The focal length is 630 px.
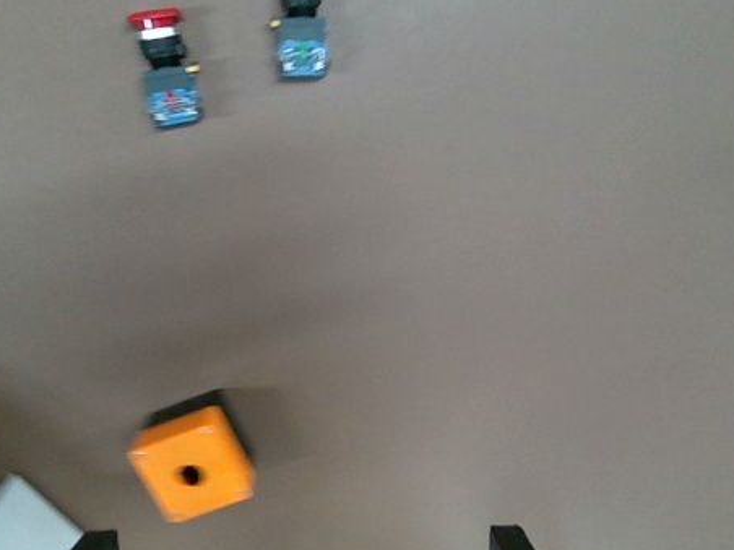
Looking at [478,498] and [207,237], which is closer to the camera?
[207,237]

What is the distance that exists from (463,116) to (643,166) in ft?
0.516

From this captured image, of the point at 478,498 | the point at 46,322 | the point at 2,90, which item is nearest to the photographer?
the point at 2,90

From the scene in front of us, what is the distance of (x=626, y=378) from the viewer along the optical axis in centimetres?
58.8

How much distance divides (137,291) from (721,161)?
0.496 m

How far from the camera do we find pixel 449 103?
496 millimetres

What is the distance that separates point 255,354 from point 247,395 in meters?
0.041

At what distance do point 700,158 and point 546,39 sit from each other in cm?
16.6

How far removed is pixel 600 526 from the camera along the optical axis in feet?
2.107

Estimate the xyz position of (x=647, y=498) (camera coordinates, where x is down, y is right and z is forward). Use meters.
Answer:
(0.229, 0.286, 0.635)

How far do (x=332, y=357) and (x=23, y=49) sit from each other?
0.338m

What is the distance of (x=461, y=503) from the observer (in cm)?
61.8

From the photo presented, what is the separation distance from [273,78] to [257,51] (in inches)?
0.88

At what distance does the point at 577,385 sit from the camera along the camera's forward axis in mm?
586

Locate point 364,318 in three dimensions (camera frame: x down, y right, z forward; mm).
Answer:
(39, -3, 546)

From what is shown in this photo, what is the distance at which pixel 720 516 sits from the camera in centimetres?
65.1

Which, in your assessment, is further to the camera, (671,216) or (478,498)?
(478,498)

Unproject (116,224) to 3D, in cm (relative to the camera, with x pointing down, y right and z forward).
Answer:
(-4.0, -20.2, 50.1)

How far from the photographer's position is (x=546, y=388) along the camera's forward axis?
0.584 meters

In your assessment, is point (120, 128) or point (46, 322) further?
point (46, 322)

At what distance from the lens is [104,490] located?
1.891ft

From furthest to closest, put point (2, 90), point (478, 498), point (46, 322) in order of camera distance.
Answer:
1. point (478, 498)
2. point (46, 322)
3. point (2, 90)

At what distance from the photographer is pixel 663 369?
1.932 feet
